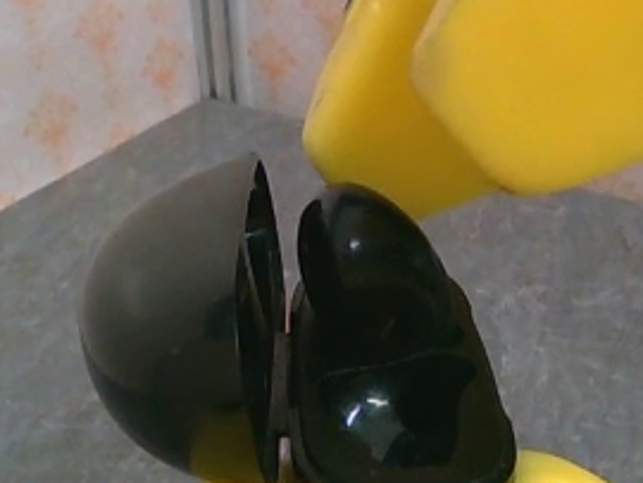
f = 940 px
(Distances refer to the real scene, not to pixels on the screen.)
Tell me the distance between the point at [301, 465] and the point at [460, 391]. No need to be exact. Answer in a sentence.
Measured point to point, the point at [301, 465] and the point at [460, 391] are 0.02 m apart.
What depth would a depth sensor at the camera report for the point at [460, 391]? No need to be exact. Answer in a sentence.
The point at [460, 391] is at a depth of 0.09 m.
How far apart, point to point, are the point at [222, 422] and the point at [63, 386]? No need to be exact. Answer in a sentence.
The straight-line distance between the point at [222, 422] and the point at [63, 386] is 0.52 m.
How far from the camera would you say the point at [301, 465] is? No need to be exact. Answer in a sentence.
Measured from the camera, the point at [301, 465] is 0.08 m away.
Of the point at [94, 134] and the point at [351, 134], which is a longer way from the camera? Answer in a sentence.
Of the pair the point at [94, 134] and the point at [351, 134], the one farther out is the point at [94, 134].
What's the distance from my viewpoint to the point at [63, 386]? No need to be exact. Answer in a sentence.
The camera's distance to the point at [63, 386] comes out to 0.57 m.
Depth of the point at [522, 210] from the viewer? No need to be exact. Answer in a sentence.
In camera coordinates, the point at [522, 210] has a depth of 0.72 m.
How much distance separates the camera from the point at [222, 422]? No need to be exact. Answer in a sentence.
The point at [222, 422] sits 0.07 m from the camera.
